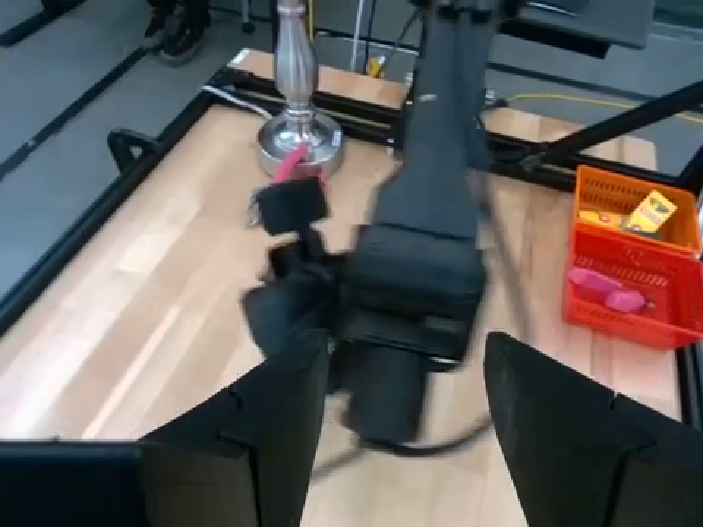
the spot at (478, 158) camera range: 27 cm.
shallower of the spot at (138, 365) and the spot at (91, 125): The spot at (138, 365).
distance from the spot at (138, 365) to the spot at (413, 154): 39 cm.
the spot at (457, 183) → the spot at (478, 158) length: 2 cm.
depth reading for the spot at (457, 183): 27 cm.
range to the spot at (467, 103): 28 cm.
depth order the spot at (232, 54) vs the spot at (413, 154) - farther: The spot at (232, 54).
